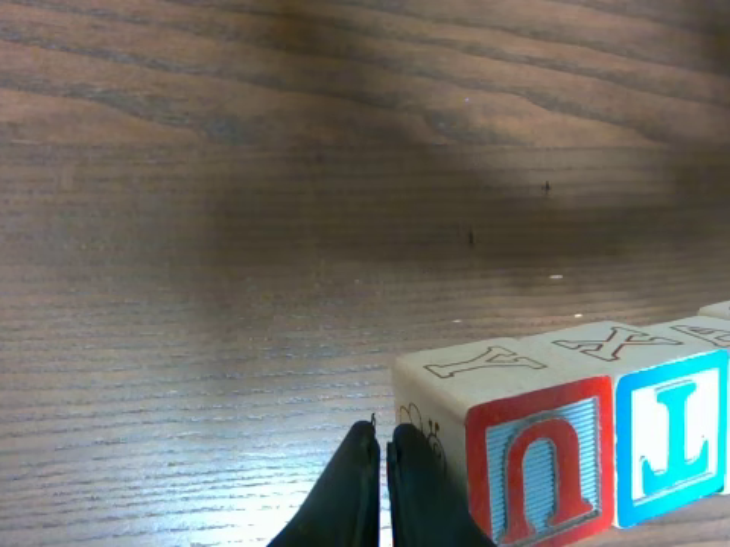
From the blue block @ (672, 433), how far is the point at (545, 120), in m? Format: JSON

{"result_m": 0.14}

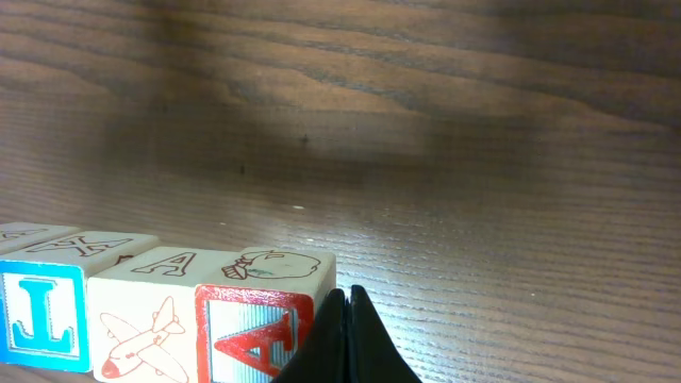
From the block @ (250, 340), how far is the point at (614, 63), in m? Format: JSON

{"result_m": 0.18}

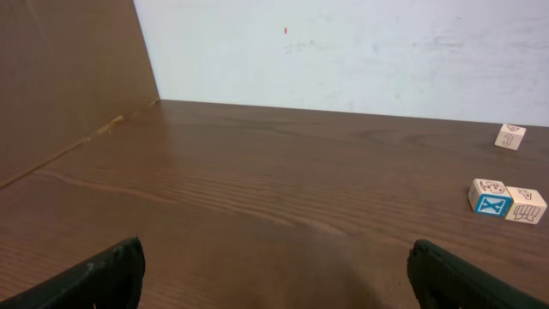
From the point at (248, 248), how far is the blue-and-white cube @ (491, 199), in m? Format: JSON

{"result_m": 0.28}

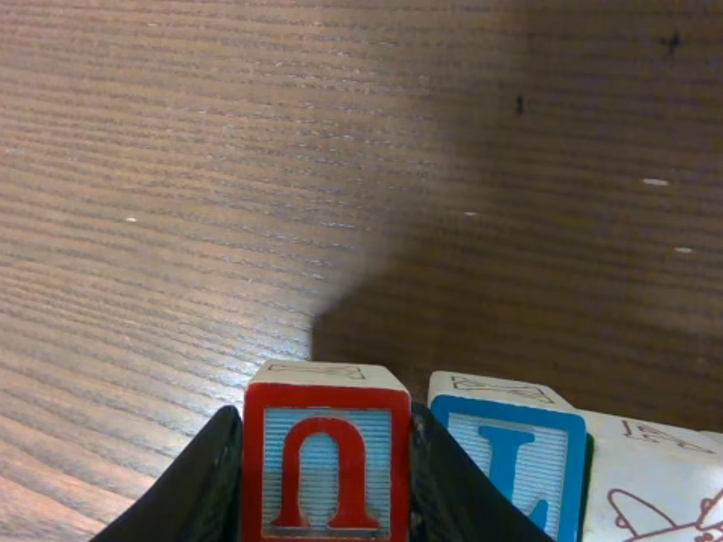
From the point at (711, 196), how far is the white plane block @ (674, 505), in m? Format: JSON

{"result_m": 0.07}

